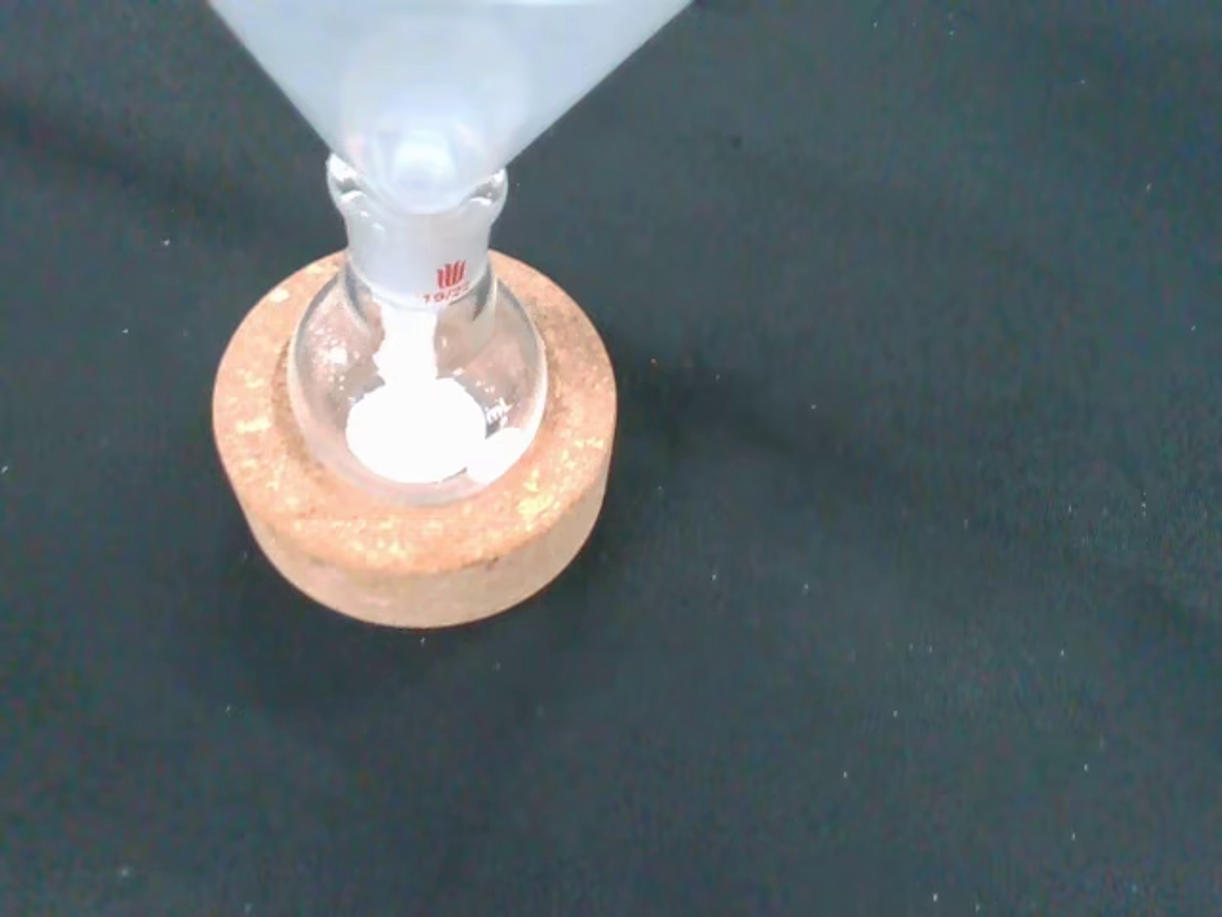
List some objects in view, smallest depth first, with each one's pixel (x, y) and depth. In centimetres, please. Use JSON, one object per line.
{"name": "clear glass flask", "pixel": [415, 375], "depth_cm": 21.3}
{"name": "cork ring stand", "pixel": [352, 553], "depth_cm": 21.6}
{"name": "white powder", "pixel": [421, 426], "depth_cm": 22.0}

